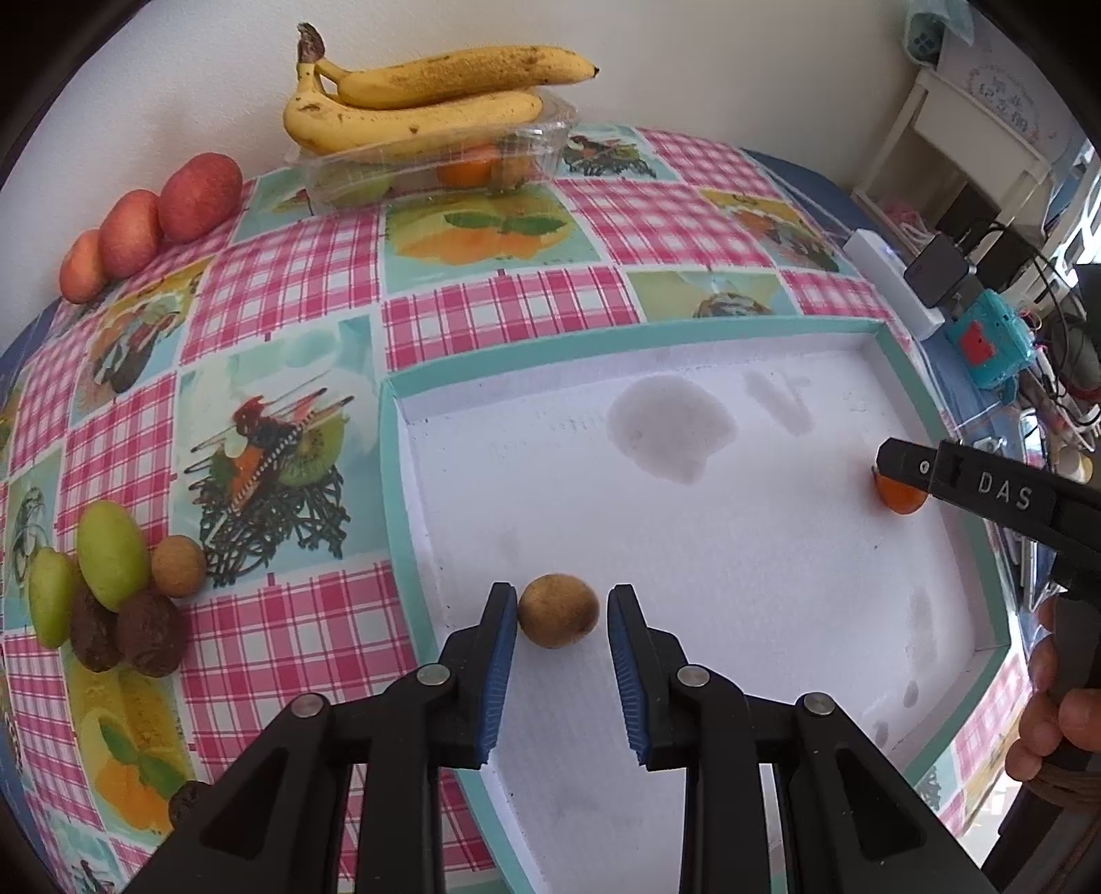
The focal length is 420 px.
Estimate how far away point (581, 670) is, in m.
0.132
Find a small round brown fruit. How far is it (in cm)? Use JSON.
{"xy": [559, 609], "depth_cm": 12.2}
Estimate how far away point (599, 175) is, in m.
0.257
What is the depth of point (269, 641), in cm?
12.2
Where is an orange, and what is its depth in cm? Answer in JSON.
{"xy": [472, 172], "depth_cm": 21.1}
